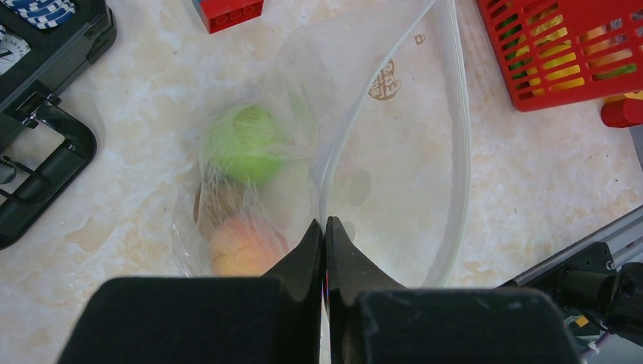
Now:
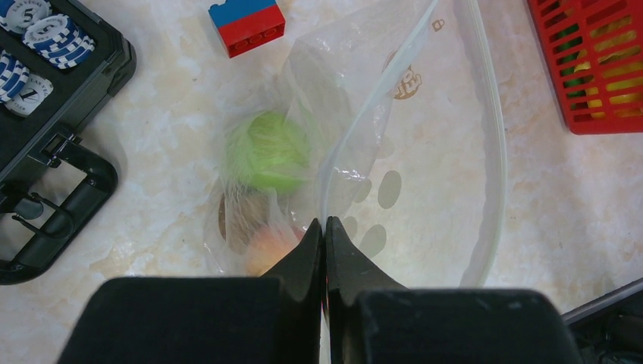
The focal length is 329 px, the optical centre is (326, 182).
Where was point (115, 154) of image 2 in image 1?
[93, 122]
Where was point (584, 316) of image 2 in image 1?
[539, 274]
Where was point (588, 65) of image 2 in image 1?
[527, 48]
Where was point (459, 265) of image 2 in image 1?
[429, 230]
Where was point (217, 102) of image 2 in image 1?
[198, 75]
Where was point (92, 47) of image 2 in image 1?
[73, 10]
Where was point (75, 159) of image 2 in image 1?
[52, 122]
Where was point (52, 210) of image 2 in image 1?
[26, 174]
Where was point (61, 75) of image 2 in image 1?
[41, 34]
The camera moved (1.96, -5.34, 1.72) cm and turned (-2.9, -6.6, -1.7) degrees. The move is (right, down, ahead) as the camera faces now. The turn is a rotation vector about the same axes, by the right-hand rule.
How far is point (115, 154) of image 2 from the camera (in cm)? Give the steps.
Match in image 1: (93, 122)
Lens distortion: small
Corrected for the turn = (93, 122) rotated by (2.9, 6.6, 1.7) degrees = (146, 103)
Shift in y = 103 − 154 = -51 px
Pixels from centre = 103 − 182 = -79 px
Depth = (focal length × move down − pixels from centre × move ahead) ÷ shift = (329 × (-5.34) − (-79) × 1.72) ÷ (-51) = (-1756.86 − (-135.88)) ÷ (-51) = -1620.98 ÷ (-51) = 31.8 cm
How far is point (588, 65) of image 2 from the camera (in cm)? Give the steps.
Match in image 1: (527, 48)
Lens distortion: small
Corrected for the turn = (527, 48) rotated by (2.9, 6.6, 1.7) degrees = (594, 23)
Shift in y = 23 − 65 = -42 px
Pixels from centre = 23 − 182 = -159 px
Depth = (focal length × move down − pixels from centre × move ahead) ÷ shift = (329 × (-5.34) − (-159) × 1.72) ÷ (-42) = (-1756.86 − (-273.48)) ÷ (-42) = -1483.38 ÷ (-42) = 35.3 cm
